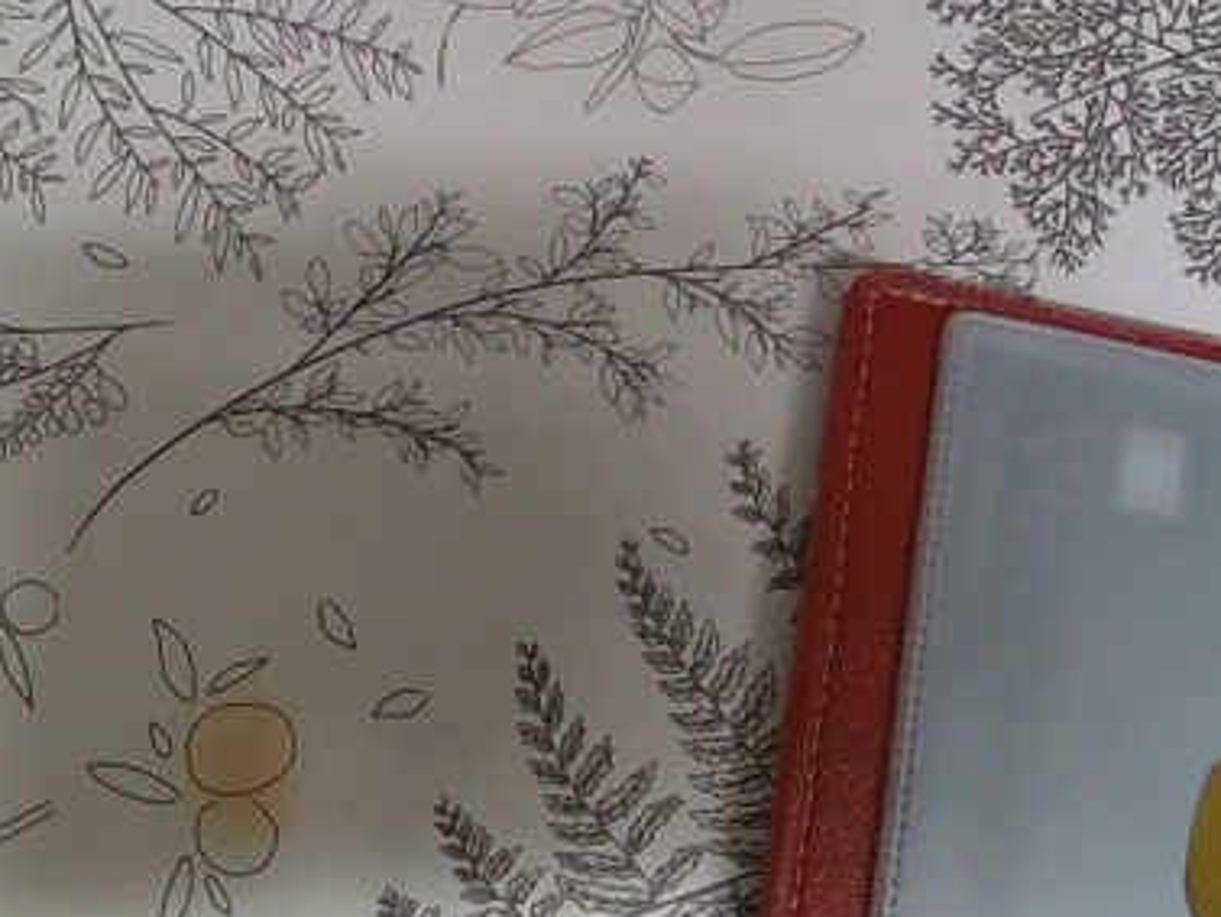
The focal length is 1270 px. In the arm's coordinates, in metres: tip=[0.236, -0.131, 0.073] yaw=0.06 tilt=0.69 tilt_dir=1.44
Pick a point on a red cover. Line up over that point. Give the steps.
Red cover: pixel (837, 730)
Spot straight below the gripper: (496, 756)
Error right in the image ≈ 0.043 m
Error up in the image ≈ 0.001 m
Image right, in the arm's axes = (cos(yaw), sin(yaw)) = (cos(0.06), sin(0.06)) = (0.998, 0.060)
Image up, in the arm's axes = (-sin(yaw), cos(yaw)) = (-0.060, 0.998)
Move = error right × image right + error up × image up = 0.043 × (0.998, 0.060) + 0.001 × (-0.060, 0.998) = (0.043, 0.004) m
Target = tip + move = (0.236, -0.131) + (0.043, 0.004) = (0.279, -0.127) m
Distance to move = √(0.043² + 0.004²) = 0.043 m
Lined up before the move (within 0.02 m)? 0.043 ≥ 0.02, so no
